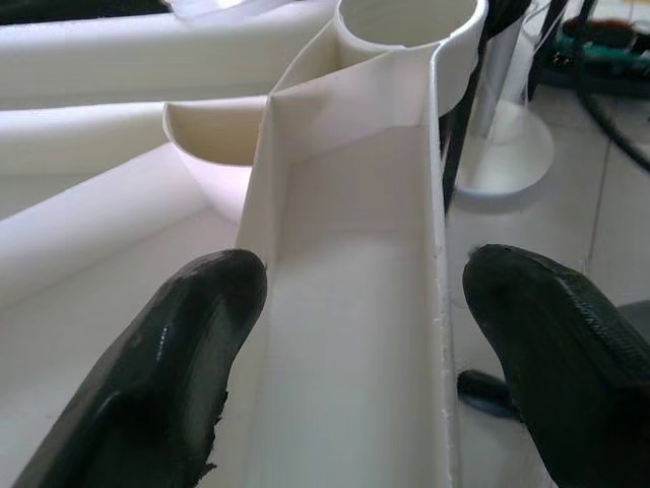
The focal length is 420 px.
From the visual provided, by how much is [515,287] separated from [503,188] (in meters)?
0.909

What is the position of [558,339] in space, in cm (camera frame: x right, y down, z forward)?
(3.8, 1.6, 6.8)

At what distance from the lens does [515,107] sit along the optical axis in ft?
3.300

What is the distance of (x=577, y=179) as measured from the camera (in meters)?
0.888

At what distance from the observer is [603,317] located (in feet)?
0.211

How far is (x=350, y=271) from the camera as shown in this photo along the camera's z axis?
6.99 inches

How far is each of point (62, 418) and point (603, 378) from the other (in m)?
0.080

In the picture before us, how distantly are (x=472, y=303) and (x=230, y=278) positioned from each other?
5.7cm

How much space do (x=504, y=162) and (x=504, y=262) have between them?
37.24 inches

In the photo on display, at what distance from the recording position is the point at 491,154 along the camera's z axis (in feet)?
3.132

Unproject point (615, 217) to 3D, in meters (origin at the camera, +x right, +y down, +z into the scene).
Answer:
(0.592, -0.057, 0.846)

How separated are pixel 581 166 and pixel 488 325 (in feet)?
3.203

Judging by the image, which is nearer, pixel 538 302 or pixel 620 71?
pixel 538 302

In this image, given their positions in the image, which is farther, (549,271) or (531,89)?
(531,89)

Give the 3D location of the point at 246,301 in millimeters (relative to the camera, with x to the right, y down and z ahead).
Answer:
(-18, 13, 92)

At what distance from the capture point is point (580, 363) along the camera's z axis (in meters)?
0.063

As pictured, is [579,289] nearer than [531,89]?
Yes

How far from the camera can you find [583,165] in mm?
898

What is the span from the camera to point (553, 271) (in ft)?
0.247

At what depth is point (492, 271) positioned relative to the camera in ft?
0.298
